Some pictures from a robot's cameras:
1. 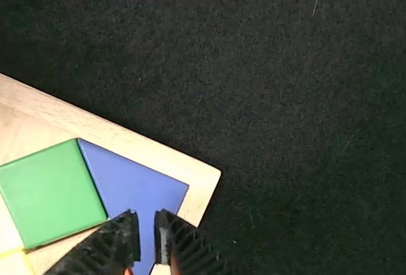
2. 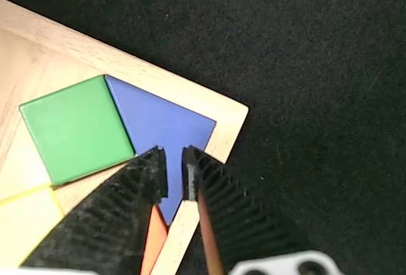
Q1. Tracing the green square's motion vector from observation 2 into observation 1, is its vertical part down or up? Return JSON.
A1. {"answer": "down"}

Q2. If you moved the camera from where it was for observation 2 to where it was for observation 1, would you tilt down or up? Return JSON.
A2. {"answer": "up"}

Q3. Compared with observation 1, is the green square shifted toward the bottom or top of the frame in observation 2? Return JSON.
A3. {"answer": "top"}

